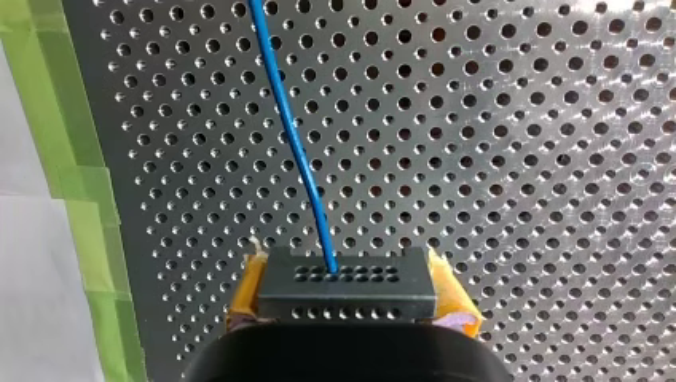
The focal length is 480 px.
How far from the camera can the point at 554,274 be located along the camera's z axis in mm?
342

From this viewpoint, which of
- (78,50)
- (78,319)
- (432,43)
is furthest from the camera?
(78,319)

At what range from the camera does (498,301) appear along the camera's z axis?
0.359m

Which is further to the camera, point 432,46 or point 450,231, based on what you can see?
point 450,231

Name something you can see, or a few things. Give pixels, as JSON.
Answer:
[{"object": "blue cable", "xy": [295, 144]}, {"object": "black connector", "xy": [346, 295]}]

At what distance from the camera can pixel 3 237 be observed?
0.386 m

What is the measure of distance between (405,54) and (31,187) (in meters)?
0.291

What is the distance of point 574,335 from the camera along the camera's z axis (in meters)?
0.360

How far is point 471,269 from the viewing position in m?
0.348

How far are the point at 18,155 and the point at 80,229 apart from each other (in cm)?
6.9

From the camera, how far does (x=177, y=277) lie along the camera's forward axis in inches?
14.91

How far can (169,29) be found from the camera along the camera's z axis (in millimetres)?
304

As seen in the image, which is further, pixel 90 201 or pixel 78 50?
pixel 90 201

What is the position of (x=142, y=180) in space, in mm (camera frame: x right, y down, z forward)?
(-144, -17, 351)

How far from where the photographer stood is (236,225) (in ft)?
1.162

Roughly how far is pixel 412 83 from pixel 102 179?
23.1 cm

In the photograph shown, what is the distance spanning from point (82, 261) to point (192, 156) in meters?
0.137

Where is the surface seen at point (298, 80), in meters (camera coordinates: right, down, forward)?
(-0.026, -0.080, 0.307)
